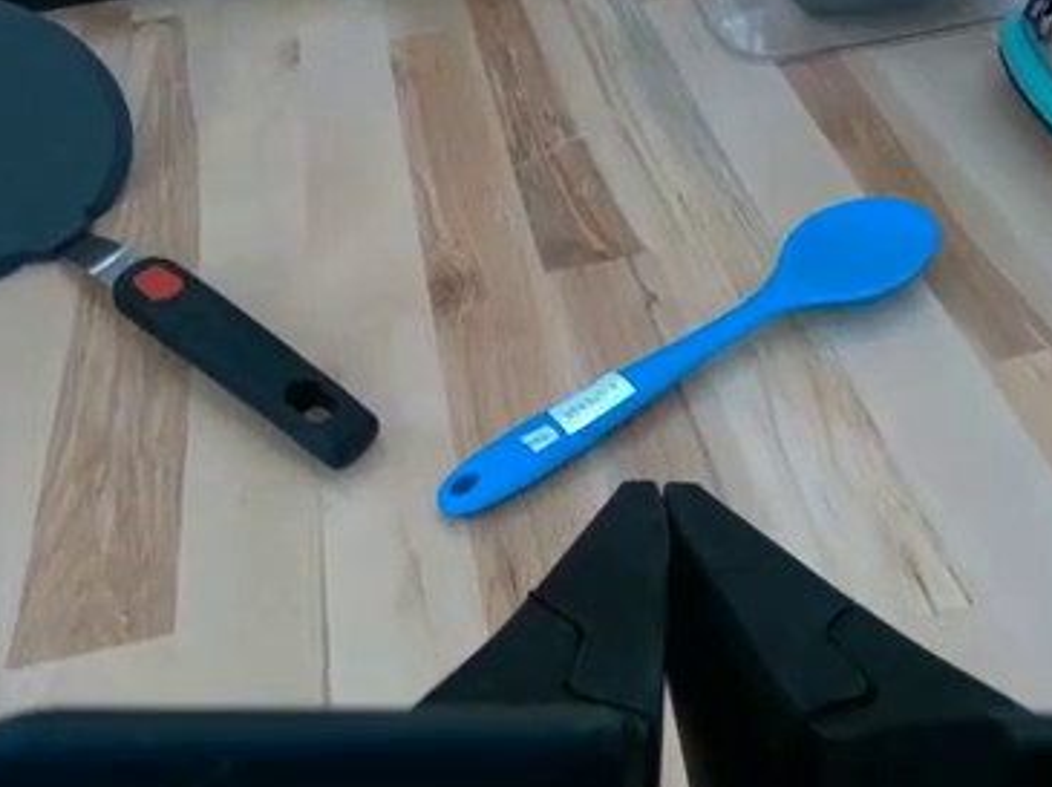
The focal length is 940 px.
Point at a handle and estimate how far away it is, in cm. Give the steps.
Location: (165, 298)
Opposite edges: (226, 384), (267, 328)
Span in the image = sqrt((267 - 226)^2 + (384 - 328)^2) = 69 px
Real span: about 2.3 cm
Depth = focal length * real span / span in the image = 940 * 2.3 / 69 = 31.3 cm
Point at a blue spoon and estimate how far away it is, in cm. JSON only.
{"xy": [857, 252], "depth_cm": 33.0}
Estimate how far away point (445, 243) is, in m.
0.366
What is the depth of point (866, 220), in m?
0.340
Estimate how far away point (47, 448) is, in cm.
31.1
